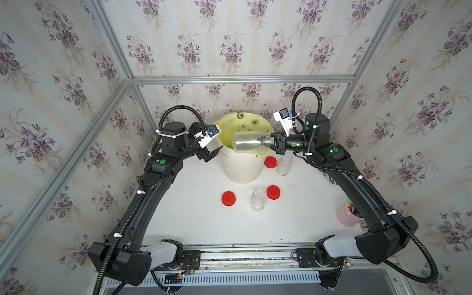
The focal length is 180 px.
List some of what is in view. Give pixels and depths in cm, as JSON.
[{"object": "aluminium rail frame", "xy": [257, 263], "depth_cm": 74.2}]
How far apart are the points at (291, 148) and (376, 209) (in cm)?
26.8
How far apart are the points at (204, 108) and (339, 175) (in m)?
0.881
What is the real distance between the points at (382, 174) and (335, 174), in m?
0.536
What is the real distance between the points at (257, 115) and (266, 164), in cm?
31.1
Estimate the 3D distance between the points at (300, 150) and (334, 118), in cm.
75.2
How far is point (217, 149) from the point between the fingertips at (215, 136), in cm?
7.7
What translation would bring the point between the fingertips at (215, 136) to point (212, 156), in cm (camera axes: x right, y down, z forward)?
-0.2, 7.5, -6.5
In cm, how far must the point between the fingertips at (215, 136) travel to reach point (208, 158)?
10.1
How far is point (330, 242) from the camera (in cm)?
62.2
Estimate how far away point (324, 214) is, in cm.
88.8
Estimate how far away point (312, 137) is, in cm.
52.6
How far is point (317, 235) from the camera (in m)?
0.813
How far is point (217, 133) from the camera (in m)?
0.585
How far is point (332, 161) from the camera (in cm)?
48.9
